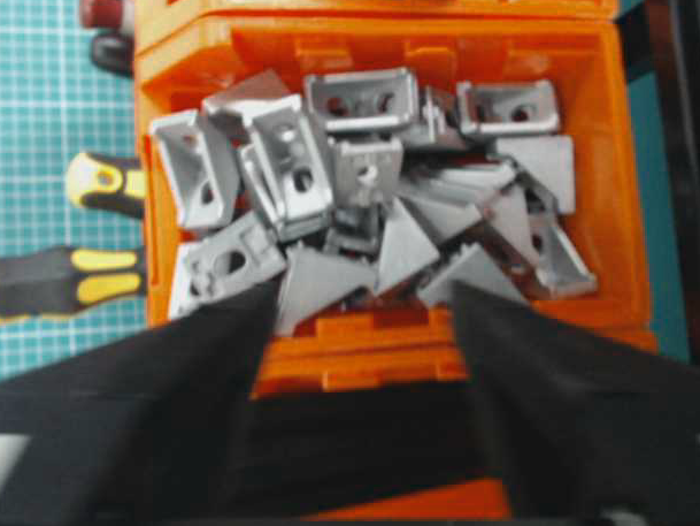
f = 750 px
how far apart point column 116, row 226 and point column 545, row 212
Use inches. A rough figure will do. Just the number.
12
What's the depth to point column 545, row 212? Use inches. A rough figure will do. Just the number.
11
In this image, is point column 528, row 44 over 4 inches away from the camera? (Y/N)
Y
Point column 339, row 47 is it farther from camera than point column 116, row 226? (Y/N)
N
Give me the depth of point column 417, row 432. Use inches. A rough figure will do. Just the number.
10
